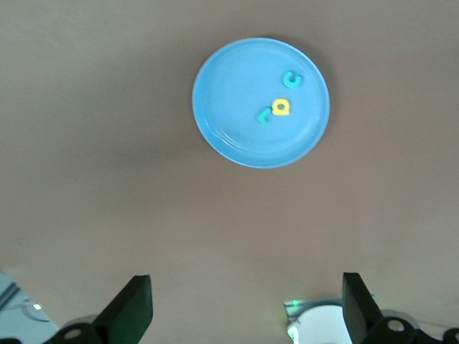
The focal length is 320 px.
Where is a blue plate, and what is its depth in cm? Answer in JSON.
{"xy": [239, 80], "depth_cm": 46.9}
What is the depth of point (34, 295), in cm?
73.1
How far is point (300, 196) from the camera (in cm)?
56.4
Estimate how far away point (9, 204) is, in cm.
60.6
